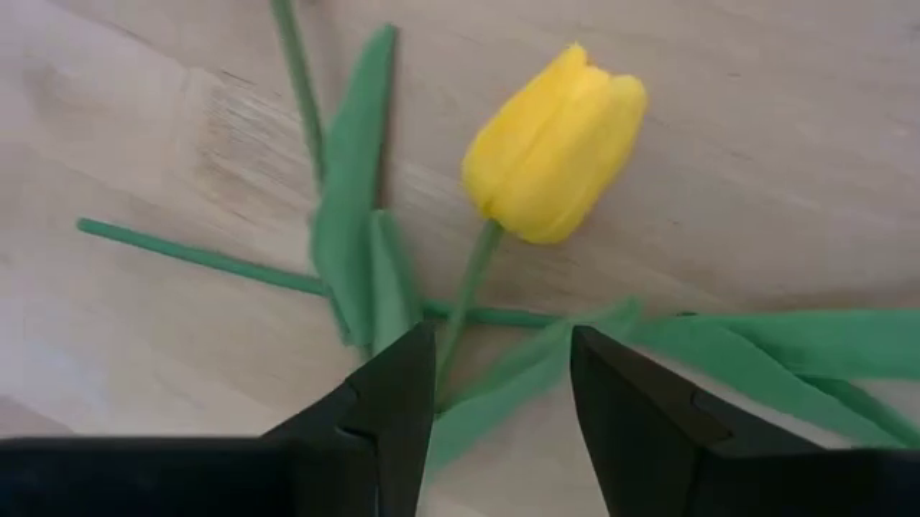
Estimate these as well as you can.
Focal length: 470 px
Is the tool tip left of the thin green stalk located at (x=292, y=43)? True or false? false
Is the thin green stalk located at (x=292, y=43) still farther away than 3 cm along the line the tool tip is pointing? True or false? true
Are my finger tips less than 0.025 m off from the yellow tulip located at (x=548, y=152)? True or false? false
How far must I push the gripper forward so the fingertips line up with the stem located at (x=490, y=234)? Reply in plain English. Moving straight along its axis, the tool tip reaches the level of the stem located at (x=490, y=234) after 3.1 cm.
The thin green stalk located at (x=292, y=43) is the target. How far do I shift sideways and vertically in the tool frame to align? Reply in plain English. To center the thin green stalk located at (x=292, y=43) on the tool axis, the gripper moves 6.1 cm to the left and 6.8 cm up.
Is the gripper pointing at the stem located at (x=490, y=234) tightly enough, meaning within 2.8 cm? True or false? true
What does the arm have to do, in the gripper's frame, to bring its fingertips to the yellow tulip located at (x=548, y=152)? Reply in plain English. The TCP reaches the yellow tulip located at (x=548, y=152) after a tool-frame translation of 0.8 cm to the right, 4.2 cm up and 0.5 cm forward.
